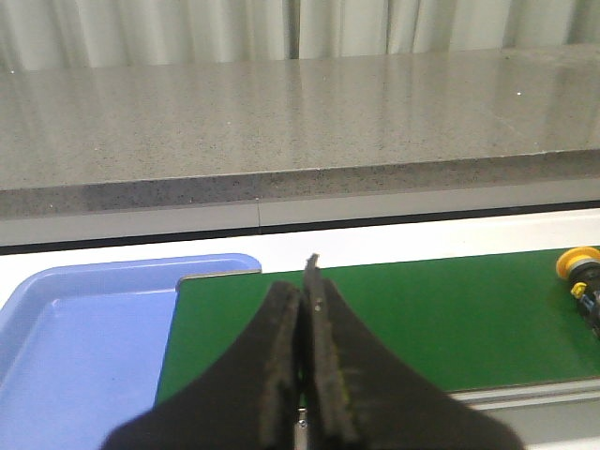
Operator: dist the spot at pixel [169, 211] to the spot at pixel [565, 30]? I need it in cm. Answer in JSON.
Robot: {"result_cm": 116.9}
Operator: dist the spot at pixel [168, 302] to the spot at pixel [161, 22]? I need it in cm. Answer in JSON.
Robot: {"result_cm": 78.1}
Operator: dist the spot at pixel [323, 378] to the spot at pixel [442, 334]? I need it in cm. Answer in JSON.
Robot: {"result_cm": 32.1}
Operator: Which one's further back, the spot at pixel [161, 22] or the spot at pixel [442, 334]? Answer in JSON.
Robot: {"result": "spot at pixel [161, 22]"}
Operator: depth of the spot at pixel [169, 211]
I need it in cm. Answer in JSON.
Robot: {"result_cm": 60.3}
